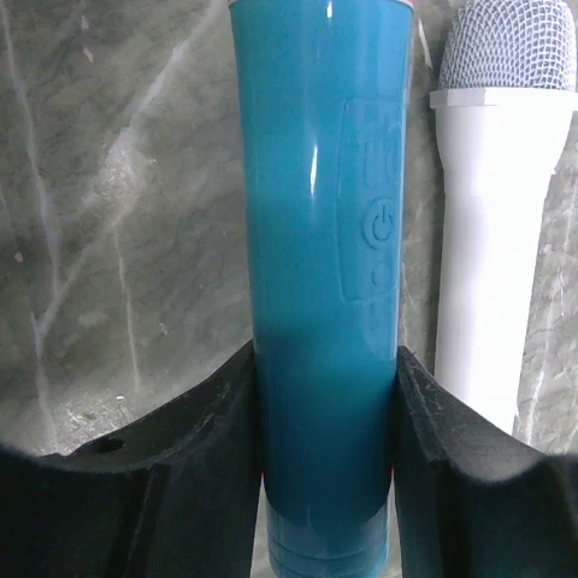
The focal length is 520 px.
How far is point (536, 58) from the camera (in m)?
0.155
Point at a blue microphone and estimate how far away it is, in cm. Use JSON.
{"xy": [323, 48], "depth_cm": 8.8}
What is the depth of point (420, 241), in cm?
20.7
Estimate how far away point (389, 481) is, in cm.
12.5
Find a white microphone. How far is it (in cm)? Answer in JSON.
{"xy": [507, 101], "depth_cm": 15.7}
